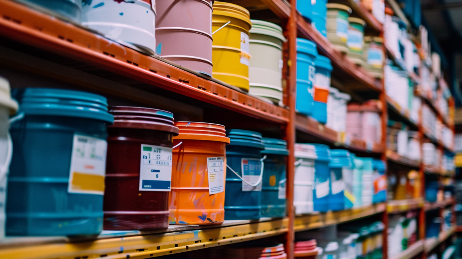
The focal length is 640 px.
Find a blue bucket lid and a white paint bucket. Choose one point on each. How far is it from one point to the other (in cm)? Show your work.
Blue bucket lid: at (62, 103), depth ~ 170.8 cm
White paint bucket: at (304, 177), depth ~ 313.2 cm
Offset across the image ~ 86.3 cm
Depth offset = 313.2 - 170.8 = 142.4 cm
Distance = sqrt(offset across the image**2 + depth offset**2) = sqrt(86.3**2 + 142.4**2) = 166.5 cm
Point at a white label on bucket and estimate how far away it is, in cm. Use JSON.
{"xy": [87, 165], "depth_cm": 172.7}
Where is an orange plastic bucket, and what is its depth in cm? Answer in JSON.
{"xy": [198, 174], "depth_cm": 220.8}
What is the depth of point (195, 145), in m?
2.235
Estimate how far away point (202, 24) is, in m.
2.261
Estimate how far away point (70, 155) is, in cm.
169.4
